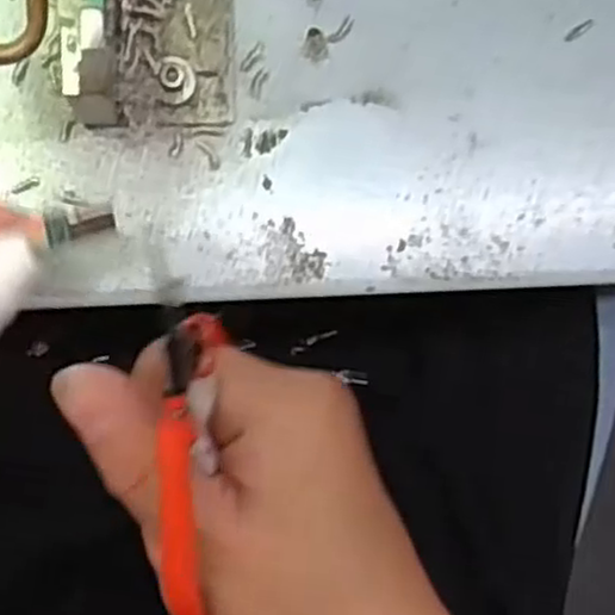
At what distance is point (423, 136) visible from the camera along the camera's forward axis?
0.806 ft

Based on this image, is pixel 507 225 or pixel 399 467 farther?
pixel 399 467

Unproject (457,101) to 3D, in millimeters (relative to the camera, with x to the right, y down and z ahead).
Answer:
(41, -56, 247)

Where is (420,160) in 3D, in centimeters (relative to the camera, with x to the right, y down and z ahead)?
(3.0, -4.0, 24.6)

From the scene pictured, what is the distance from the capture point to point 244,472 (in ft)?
0.660

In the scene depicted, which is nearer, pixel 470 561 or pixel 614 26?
pixel 614 26

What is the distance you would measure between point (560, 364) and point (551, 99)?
0.888ft

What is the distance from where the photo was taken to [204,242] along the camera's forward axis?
0.779 feet

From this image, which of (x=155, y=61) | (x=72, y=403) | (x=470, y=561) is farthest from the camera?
(x=470, y=561)

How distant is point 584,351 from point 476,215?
0.957ft

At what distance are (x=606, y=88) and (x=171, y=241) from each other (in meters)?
0.127

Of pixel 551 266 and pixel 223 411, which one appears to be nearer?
pixel 223 411

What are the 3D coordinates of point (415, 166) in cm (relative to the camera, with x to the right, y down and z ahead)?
(2.9, -3.9, 24.5)

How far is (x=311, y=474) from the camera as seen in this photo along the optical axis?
0.203m

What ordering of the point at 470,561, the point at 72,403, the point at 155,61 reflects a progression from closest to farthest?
the point at 72,403
the point at 155,61
the point at 470,561

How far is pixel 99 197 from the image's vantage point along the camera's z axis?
0.766ft

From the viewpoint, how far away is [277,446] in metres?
0.201

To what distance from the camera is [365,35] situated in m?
0.242

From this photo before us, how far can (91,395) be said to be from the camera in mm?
190

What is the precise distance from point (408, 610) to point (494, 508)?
250 millimetres

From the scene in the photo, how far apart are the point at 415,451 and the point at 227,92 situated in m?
0.277

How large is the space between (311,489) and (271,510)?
1.1 cm

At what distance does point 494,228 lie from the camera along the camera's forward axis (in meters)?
0.248
